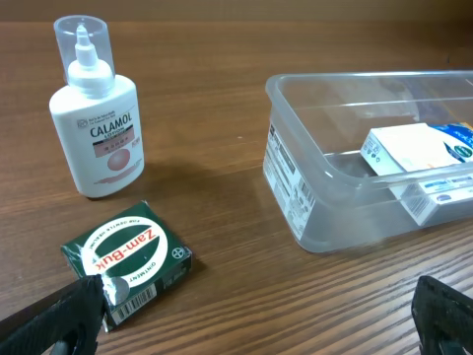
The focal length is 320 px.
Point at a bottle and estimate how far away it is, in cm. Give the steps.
Position in the image: (95, 117)
Edge pixels: (50, 110), (137, 101)
Span in the image = √((137 − 50)² + (110 − 101)²) = 87 px
Physical span ≈ 5.8 cm
Depth = focal length × physical span ÷ span in the image = 320 × 5.8 ÷ 87 = 21.3 cm
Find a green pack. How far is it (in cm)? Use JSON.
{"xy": [128, 258], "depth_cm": 21.1}
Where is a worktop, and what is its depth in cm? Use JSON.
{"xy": [222, 59], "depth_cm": 49.0}
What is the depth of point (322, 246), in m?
0.263
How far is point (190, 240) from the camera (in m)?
0.259
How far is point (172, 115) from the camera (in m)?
0.370
